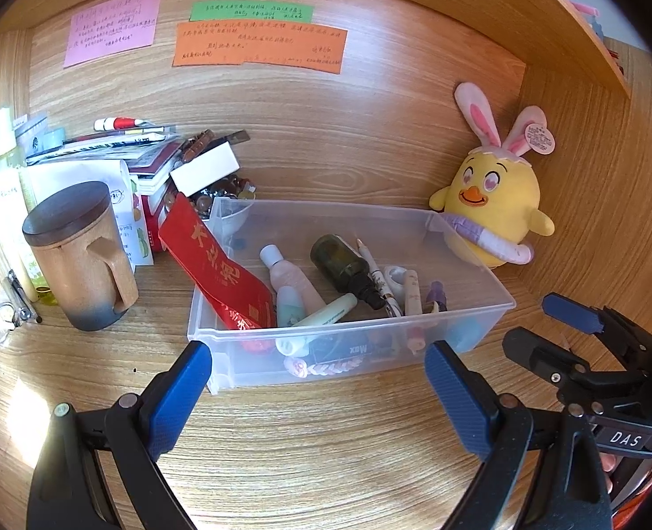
Prompt: So which is further, the red packet at [217, 270] or the spot at [431, 292]?
Response: My answer is the spot at [431, 292].

Prompt: What is the depth value of the white box at [206, 168] in mm?
Response: Its depth is about 254 millimetres.

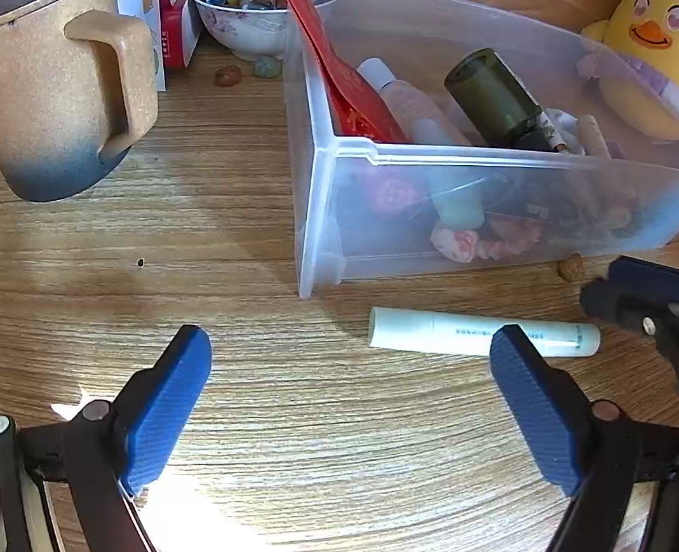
Prompt: So which is further, the spot at [105, 30] or the bin at [510, 221]?
Response: My answer is the bin at [510, 221].

Prompt: What is the depth value of the white tube at [479, 333] in mm?
Response: Its depth is about 144 millimetres.

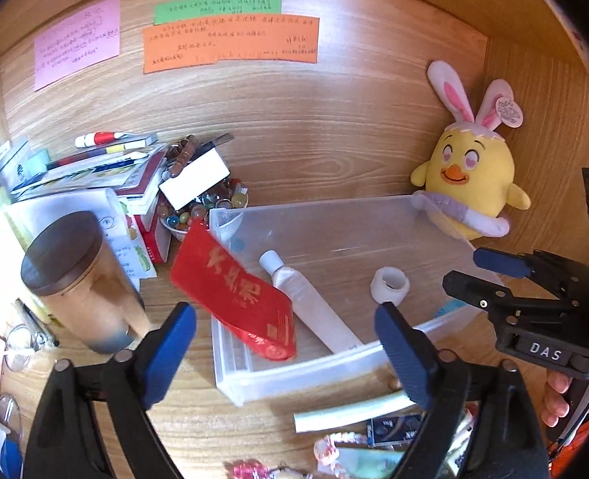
Prompt: So which is further, the wooden desk at [326, 160] or the spot at [447, 205]?
Response: My answer is the wooden desk at [326, 160].

Prompt: What is the depth value of the spot at [346, 402] in mm?
Response: Its depth is about 168 millimetres.

